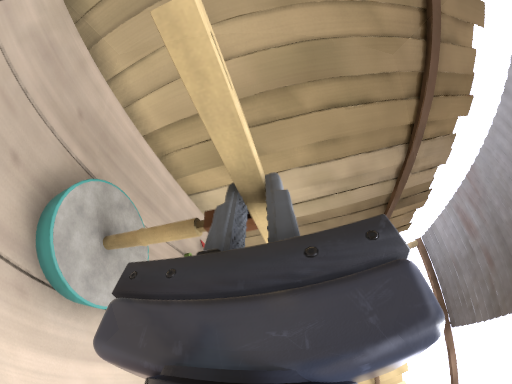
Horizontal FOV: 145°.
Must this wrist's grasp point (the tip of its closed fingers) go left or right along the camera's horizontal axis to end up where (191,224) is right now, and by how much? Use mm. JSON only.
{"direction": "left", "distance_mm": 59}

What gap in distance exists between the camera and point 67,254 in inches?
5.52

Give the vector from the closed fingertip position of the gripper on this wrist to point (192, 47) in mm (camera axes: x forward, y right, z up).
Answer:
(-93, -25, 55)

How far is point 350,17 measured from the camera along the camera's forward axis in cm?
26.5

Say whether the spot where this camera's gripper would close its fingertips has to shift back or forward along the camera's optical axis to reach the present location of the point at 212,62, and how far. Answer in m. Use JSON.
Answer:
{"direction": "back", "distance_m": 0.086}

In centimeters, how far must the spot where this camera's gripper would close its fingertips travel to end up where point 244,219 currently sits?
3.2

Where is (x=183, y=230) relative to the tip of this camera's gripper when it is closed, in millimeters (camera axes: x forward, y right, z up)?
(20, -67, -38)

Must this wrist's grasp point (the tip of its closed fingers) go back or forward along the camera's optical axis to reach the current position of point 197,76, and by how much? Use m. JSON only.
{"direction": "back", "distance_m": 0.082}

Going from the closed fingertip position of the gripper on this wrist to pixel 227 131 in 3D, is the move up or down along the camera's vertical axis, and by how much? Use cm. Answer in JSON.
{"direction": "up", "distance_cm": 2.8}

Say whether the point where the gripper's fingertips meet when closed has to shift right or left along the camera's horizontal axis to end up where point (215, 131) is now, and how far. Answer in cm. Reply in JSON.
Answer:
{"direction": "left", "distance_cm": 2.0}

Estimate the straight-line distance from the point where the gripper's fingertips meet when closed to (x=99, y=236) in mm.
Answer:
204

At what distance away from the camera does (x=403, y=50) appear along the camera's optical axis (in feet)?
0.975

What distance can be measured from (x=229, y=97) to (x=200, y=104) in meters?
0.014

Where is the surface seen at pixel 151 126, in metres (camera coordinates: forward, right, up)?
(0.424, -0.250, 0.157)

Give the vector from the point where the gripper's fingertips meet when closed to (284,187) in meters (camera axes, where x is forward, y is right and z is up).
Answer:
(0.477, 0.089, 0.012)

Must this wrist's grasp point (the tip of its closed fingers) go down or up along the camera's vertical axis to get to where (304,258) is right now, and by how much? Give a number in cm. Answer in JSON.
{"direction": "down", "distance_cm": 2.3}

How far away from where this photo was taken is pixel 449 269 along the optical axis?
3.521 ft

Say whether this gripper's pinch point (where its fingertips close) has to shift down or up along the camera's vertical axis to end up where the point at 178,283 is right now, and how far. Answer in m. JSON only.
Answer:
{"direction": "down", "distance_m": 0.034}

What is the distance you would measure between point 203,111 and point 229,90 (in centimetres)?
1.6

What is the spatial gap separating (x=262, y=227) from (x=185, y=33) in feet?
0.499
